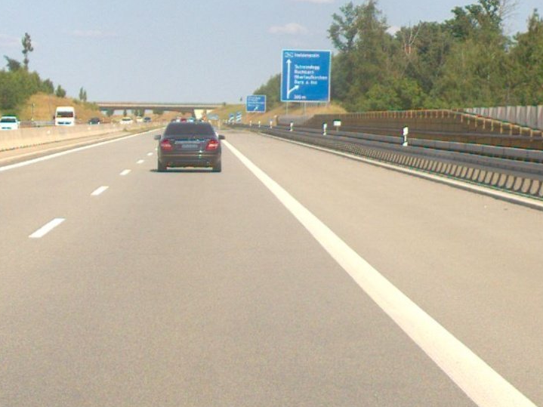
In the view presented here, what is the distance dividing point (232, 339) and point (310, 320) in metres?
1.70

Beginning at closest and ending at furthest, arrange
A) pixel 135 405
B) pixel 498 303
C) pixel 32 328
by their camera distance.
1. pixel 135 405
2. pixel 32 328
3. pixel 498 303

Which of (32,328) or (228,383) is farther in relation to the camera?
(32,328)

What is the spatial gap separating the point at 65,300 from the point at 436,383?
6809mm

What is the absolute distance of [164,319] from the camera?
19.0 metres

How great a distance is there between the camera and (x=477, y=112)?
77880mm

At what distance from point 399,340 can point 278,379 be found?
2.74 meters

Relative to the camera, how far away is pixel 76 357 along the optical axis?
633 inches

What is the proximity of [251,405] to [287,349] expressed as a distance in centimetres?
312

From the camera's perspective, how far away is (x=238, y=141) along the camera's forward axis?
68835mm

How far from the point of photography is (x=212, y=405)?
13.5m

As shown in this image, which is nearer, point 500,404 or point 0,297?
point 500,404

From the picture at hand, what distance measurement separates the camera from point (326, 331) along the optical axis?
18113 millimetres

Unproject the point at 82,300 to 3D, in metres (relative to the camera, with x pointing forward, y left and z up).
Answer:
(20.91, 1.52, -0.78)

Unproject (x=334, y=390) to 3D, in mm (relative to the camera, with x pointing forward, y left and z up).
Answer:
(14293, -347, -1019)

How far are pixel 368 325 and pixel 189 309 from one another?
6.11ft

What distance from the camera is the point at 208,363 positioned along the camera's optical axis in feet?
51.6

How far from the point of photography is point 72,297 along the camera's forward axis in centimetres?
2112

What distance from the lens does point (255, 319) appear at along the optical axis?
1915 centimetres

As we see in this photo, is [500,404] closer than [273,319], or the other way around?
[500,404]

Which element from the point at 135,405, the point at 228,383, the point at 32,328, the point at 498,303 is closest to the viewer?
the point at 135,405

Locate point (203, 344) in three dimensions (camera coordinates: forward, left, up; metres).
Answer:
(17.07, 0.45, -0.92)

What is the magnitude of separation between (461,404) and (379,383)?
1106 mm
